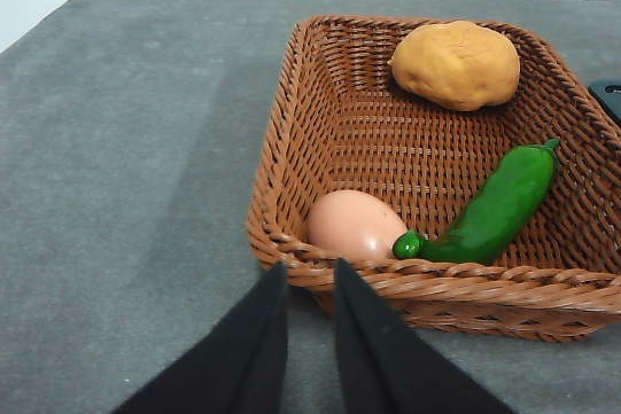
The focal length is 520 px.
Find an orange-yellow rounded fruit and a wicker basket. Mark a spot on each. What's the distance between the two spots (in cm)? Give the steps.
Orange-yellow rounded fruit: at (459, 64), depth ≈ 37.0 cm
Wicker basket: at (561, 288), depth ≈ 19.5 cm
Offset in the image plane ≈ 11.3 cm
Depth offset = 37.0 - 19.5 = 17.5 cm
Straight-line distance = sqrt(offset in the image plane^2 + depth offset^2) = sqrt(11.3^2 + 17.5^2) = 20.8 cm
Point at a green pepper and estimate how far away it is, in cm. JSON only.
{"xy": [484, 227], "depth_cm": 26.1}
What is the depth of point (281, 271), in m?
0.115
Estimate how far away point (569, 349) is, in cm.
24.6
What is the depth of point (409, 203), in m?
0.314
